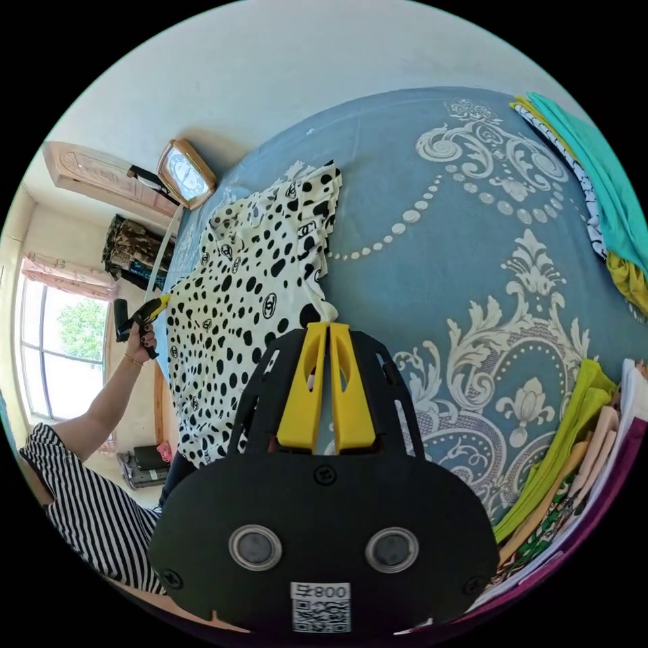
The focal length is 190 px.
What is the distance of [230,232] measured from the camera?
36.0cm

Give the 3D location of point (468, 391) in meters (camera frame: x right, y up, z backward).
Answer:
(0.108, -0.047, -0.113)

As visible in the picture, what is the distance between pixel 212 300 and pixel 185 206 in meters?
0.809

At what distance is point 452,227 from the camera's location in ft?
0.441

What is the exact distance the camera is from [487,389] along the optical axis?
0.105m

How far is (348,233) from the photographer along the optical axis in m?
0.198

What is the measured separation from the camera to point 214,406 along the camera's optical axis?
0.963ft

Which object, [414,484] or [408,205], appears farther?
[408,205]

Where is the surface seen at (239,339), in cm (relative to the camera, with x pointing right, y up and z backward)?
(-12.8, -1.6, -27.1)

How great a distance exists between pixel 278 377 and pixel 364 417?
0.131 feet

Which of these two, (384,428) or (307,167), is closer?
(384,428)

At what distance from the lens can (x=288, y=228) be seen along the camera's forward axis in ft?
0.805

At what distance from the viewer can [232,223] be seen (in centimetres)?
36.3

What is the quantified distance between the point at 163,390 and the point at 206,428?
123.45 inches

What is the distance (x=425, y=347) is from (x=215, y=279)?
0.389m

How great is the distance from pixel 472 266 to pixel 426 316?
0.196ft

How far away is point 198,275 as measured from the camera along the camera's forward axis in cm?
38.1

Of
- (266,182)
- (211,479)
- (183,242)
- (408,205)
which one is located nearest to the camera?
(211,479)

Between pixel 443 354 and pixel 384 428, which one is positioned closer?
pixel 384 428

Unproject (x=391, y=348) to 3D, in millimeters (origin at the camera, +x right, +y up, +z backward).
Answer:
(58, -17, -153)

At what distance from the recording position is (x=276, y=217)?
0.872ft

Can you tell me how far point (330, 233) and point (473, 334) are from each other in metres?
0.186

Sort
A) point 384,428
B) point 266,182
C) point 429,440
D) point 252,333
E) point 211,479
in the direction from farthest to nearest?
point 266,182, point 252,333, point 429,440, point 384,428, point 211,479
